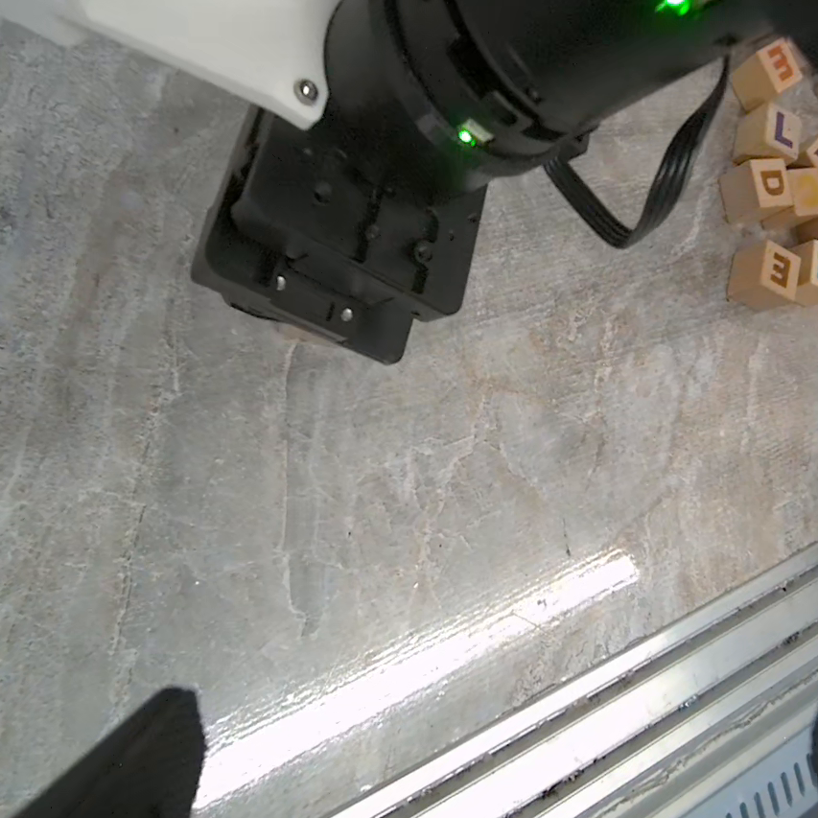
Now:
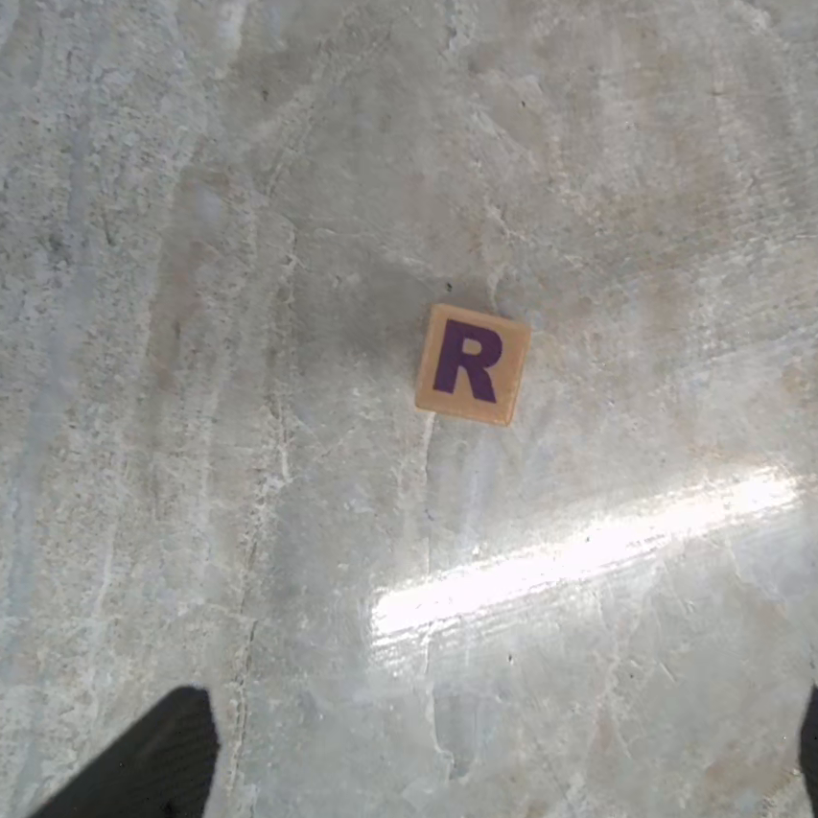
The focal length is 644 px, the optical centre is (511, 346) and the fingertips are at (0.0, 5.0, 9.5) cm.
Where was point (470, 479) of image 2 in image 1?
[318, 397]
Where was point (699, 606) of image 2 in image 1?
[485, 491]
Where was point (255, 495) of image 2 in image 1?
[151, 405]
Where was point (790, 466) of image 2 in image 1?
[539, 394]
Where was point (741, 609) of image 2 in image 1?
[514, 494]
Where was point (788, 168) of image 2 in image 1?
[522, 207]
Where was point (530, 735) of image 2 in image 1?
[365, 595]
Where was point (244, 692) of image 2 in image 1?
[130, 566]
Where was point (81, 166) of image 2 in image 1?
[31, 162]
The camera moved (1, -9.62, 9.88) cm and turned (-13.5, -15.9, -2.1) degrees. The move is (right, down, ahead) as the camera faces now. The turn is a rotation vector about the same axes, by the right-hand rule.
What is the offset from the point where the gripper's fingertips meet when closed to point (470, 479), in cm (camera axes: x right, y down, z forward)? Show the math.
Same point in image 1: (318, 397)
Lens distortion: small
Corrected for the turn = (318, 397) rotated by (13.5, 15.9, 2.1) degrees = (503, 241)
Disparity in y = 241 - 479 = -238 px
Pixels from centre = 241 - 346 = -105 px
Depth = (focal length * move down - pixels from centre * move ahead) / disparity = (644 * (-9.62) - (-105) * 9.88) / (-238) = (-6195.28 - (-1037.4)) / (-238) = -5157.88 / (-238) = 21.7 cm
Right of the camera: about -1.4 cm
Down from the camera: about 4.2 cm
From the fingertips = (right, down, depth) - fingertips = (-1.4, 4.2, 21.7) - (0.0, 5.0, 9.5) = (-1.4, -0.8, 12.2) cm
Between the fingers? no
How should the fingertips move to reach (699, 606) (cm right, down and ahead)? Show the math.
Same point in image 1: (485, 491)
Lens distortion: small
Corrected for the turn = (485, 491) rotated by (13.5, 15.9, 2.1) degrees = (663, 340)
Disparity in y = 340 - 606 = -266 px
Pixels from centre = 340 - 346 = -6 px
Depth = (focal length * move down - pixels from centre * move ahead) / disparity = (644 * (-9.62) - (-6) * 9.88) / (-266) = (-6195.28 - (-59.28)) / (-266) = -6136 / (-266) = 23.1 cm
Right of the camera: about 6.7 cm
Down from the camera: about 8.7 cm
From the fingertips = (right, down, depth) - fingertips = (6.7, 8.7, 23.1) - (0.0, 5.0, 9.5) = (6.7, 3.7, 13.6) cm
Between the fingers? no
